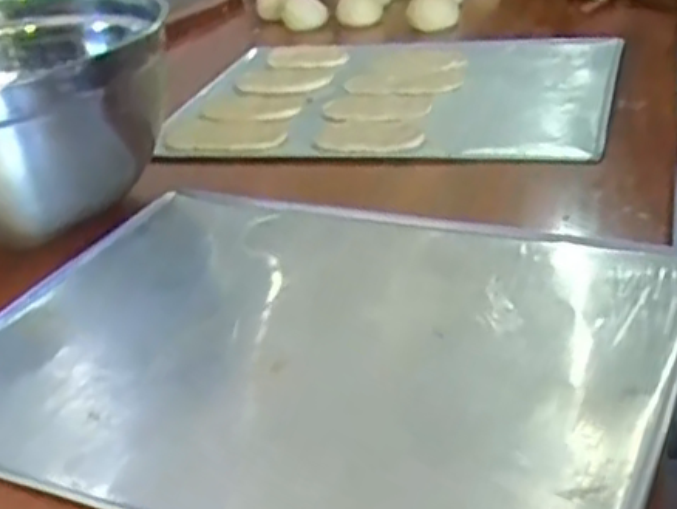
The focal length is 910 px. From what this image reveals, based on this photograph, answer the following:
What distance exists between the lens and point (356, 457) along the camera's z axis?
1.583 feet

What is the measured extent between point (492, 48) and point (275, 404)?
25.30 inches

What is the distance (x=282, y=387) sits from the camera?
535 millimetres

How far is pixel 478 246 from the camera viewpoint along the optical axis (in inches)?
25.44

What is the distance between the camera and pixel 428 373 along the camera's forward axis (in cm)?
53.6

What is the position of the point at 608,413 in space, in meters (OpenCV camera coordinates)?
(0.144, 0.085, 0.479)

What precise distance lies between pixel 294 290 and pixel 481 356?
153mm

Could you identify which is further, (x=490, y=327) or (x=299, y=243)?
(x=299, y=243)

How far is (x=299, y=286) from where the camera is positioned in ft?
2.090

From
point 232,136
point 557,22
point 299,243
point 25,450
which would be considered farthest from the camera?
point 557,22

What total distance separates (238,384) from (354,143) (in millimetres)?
349

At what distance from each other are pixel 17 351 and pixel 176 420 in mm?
160

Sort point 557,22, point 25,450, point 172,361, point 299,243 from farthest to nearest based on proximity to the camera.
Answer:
point 557,22 > point 299,243 > point 172,361 > point 25,450

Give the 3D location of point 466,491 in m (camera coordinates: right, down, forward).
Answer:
(0.063, 0.116, 0.445)

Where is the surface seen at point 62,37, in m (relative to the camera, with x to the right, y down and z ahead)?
(-0.254, -0.200, 0.843)

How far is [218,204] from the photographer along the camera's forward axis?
76.8cm

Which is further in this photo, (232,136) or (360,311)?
(232,136)

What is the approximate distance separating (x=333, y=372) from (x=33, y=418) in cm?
18.0

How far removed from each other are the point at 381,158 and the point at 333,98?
166 mm

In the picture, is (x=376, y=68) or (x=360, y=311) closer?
(x=360, y=311)

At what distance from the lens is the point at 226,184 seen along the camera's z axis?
2.828 feet

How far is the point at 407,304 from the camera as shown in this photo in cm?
60.5

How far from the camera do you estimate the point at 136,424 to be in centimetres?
52.9
